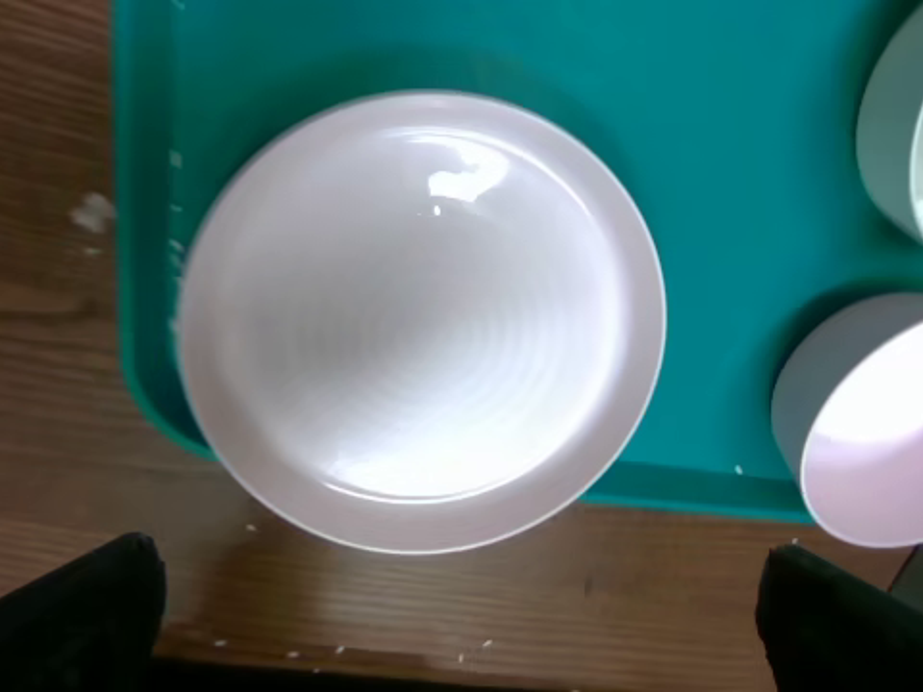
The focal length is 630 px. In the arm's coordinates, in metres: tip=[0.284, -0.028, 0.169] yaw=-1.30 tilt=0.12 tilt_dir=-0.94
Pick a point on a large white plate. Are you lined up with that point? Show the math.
Large white plate: at (422, 316)
Where the gripper would land: (416, 264)
Gap right in the image ≈ 0.002 m
Gap up in the image ≈ -0.022 m
Image right, in the arm's axes = (cos(yaw), sin(yaw)) = (cos(-1.30), sin(-1.30)) = (0.267, -0.964)
Image up, in the arm's axes = (-sin(yaw), cos(yaw)) = (0.964, 0.267)
Move = gap right × image right + gap up × image up = 0.002 × (0.267, -0.964) + (-0.022) × (0.964, 0.267) = (-0.021, -0.008) m
Goal = tip + move = (0.284, -0.028) + (-0.021, -0.008) = (0.263, -0.036) m
Length of the move = √((-0.021)² + (-0.008)²) = 0.022 m
Lined up (within 0.02 m)? 0.022 ≥ 0.02, so no
